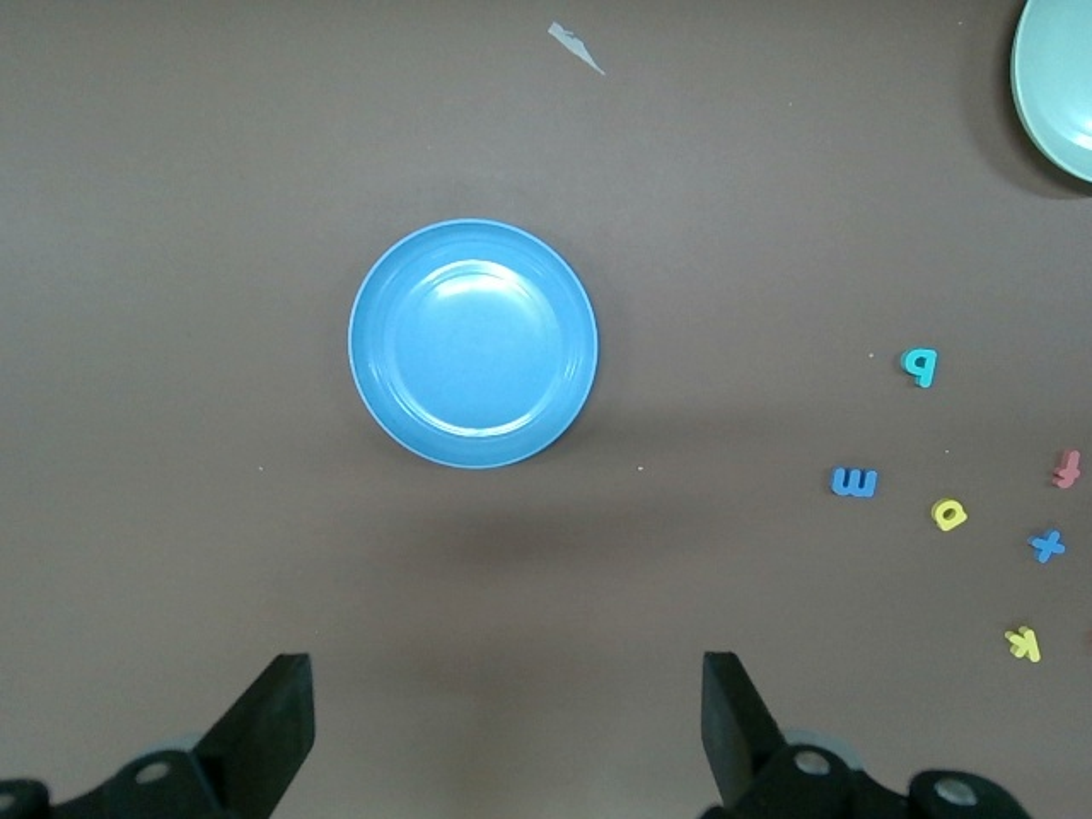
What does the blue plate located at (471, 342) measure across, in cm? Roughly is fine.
20 centimetres
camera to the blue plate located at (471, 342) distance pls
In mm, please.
541 millimetres
